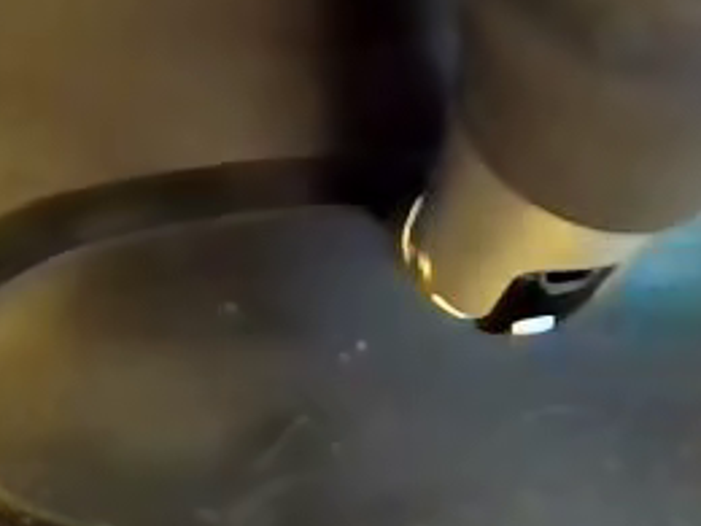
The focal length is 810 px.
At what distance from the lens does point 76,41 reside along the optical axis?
0.100 metres

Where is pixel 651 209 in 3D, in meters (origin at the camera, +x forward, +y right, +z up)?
(0.097, 0.037, 0.007)

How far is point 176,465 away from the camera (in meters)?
0.198

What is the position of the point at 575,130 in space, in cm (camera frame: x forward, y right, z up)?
(8.7, 2.5, 1.5)

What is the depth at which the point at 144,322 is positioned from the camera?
0.157m

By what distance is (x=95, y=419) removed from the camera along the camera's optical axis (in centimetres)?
18.7

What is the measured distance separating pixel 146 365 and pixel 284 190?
0.080 metres

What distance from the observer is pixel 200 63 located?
10.3 centimetres

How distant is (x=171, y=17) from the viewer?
9.8 centimetres

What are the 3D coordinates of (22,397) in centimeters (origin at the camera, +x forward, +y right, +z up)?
(14.3, -5.4, -2.2)

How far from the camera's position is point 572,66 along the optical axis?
0.080m

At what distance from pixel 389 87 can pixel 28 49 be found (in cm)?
4.5

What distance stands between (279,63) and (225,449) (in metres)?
0.120

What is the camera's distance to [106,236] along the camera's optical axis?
0.403 ft

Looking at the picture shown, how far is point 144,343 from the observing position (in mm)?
175

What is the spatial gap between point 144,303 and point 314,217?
0.035m
